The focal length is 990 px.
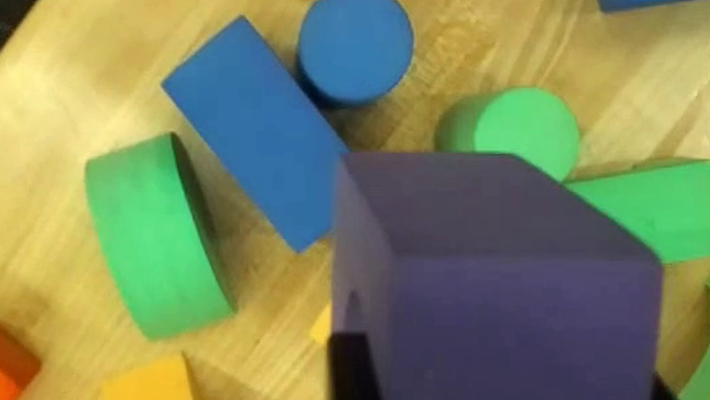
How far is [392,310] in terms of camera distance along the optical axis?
143 mm

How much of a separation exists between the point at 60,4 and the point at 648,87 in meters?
0.24

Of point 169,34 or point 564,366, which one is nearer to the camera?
point 564,366

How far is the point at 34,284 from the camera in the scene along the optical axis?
40.9cm

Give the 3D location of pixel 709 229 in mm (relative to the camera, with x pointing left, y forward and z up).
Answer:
(-136, 388, -12)

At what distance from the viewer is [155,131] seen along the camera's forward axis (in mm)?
409

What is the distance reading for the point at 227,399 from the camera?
41.8 centimetres

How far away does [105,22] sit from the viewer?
0.41 meters

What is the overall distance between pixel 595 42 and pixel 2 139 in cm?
24.7

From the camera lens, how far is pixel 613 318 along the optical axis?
146 mm

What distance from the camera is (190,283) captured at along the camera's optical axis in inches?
14.96

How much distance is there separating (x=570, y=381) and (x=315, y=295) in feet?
0.91

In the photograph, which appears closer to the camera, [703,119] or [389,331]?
[389,331]

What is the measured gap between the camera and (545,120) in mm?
340

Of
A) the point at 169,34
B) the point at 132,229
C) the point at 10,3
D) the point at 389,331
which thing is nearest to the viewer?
the point at 389,331

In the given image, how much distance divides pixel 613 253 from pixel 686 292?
301 millimetres

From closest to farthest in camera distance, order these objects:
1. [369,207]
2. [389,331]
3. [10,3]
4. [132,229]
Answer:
[389,331] < [369,207] < [132,229] < [10,3]

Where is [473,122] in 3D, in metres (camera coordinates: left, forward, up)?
(-0.040, 0.349, 0.026)

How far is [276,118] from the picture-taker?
0.34 meters

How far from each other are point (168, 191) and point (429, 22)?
12.8 centimetres

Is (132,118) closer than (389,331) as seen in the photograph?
No

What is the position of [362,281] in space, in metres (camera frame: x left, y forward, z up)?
(-0.001, 0.171, -0.014)

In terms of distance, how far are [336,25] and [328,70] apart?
15 millimetres
